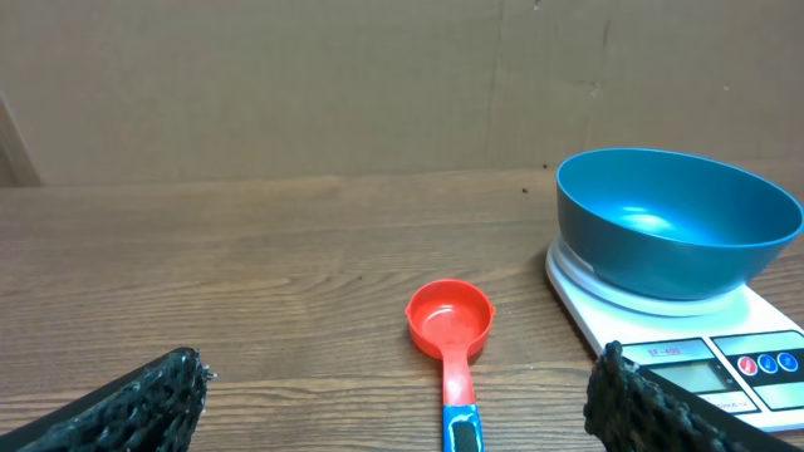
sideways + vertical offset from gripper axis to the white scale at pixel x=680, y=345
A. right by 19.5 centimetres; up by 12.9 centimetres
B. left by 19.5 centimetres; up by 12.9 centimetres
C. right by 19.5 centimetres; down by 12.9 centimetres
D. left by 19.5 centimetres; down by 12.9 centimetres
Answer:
C. right by 19.5 centimetres; down by 12.9 centimetres
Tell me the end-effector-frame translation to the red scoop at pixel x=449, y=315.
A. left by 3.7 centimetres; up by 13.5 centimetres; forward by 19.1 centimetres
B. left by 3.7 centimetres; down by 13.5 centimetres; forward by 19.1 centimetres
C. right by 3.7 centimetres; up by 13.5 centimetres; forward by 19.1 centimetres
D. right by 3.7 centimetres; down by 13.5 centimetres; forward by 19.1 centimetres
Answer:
D. right by 3.7 centimetres; down by 13.5 centimetres; forward by 19.1 centimetres
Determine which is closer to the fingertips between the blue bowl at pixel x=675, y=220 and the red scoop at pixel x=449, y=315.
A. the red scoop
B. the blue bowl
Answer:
A. the red scoop
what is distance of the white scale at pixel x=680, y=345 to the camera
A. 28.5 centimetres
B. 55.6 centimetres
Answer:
A. 28.5 centimetres
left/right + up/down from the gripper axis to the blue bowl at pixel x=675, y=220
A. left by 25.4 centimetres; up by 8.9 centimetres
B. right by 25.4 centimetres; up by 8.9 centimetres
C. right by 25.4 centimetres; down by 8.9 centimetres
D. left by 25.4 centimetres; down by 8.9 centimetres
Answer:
C. right by 25.4 centimetres; down by 8.9 centimetres
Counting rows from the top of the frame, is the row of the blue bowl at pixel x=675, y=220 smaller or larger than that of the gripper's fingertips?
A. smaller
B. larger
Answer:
A. smaller
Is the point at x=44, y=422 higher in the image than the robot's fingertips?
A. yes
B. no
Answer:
B. no
